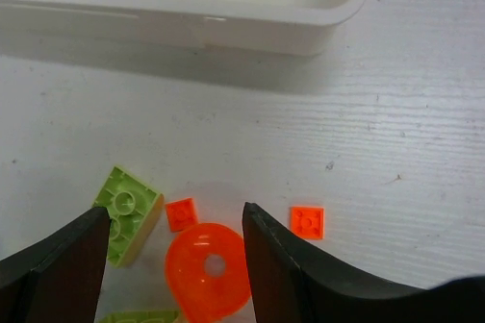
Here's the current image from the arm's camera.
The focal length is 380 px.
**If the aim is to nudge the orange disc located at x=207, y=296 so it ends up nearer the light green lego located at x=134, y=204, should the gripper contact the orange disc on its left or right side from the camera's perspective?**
right

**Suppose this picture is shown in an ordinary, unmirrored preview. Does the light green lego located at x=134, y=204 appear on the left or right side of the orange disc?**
left

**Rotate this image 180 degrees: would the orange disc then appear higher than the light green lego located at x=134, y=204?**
yes

